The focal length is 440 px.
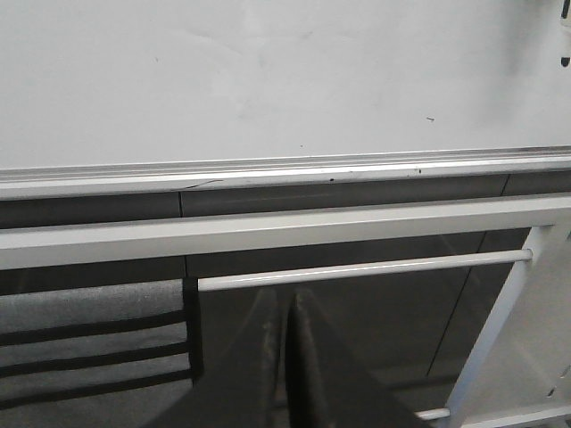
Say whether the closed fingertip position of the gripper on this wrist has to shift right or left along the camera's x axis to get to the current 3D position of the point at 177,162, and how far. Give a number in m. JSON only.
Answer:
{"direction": "left", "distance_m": 0.065}

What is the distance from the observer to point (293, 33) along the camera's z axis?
0.774 ft

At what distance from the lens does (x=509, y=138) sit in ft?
1.001

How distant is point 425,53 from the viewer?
0.256 meters

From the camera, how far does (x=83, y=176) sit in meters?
0.259

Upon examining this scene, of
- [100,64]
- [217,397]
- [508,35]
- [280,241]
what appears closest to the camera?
[217,397]

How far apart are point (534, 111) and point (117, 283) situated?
309 millimetres

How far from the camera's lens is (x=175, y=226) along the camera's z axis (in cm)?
29.2

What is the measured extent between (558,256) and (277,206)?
267 millimetres

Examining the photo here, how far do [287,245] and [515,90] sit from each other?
0.592 feet

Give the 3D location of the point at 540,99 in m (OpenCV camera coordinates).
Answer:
(0.166, -0.063, 0.291)

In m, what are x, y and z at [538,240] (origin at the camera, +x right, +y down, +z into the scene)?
(0.215, 0.038, 0.379)

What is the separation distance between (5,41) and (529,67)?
11.55 inches

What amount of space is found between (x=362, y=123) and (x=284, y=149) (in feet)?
0.170

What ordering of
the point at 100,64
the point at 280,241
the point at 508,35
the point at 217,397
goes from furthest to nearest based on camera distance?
1. the point at 280,241
2. the point at 508,35
3. the point at 100,64
4. the point at 217,397

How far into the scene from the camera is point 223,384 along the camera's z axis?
71mm

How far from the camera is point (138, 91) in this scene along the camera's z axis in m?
0.240

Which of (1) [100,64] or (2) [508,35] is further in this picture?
(2) [508,35]

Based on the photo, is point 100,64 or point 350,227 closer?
point 100,64

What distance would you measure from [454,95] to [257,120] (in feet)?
0.408

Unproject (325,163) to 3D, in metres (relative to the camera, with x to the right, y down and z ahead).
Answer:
(0.025, -0.021, 0.286)

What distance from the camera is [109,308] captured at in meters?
0.315

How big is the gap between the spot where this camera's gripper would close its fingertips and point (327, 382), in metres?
0.044

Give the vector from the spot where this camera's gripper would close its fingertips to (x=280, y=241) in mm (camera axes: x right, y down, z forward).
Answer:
(-3, -1, 193)

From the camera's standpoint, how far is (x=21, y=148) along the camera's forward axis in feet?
0.815

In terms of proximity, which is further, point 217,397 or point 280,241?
point 280,241

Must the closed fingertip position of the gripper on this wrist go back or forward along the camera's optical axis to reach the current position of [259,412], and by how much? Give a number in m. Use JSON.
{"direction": "back", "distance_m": 0.053}
